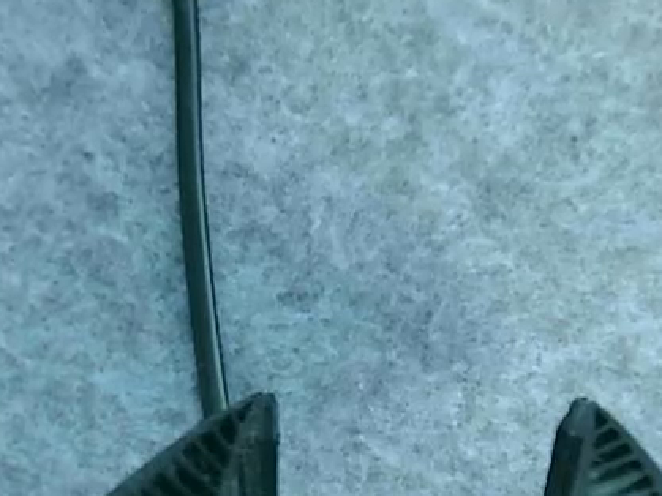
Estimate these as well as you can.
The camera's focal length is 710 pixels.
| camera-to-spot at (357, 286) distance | 15.1cm |
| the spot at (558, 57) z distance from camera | 16.1cm |
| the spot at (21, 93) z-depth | 15.6cm |
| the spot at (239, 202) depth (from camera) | 15.4cm |
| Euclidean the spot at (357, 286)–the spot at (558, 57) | 6.8cm |
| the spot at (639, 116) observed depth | 16.0cm |
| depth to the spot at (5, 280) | 14.9cm |
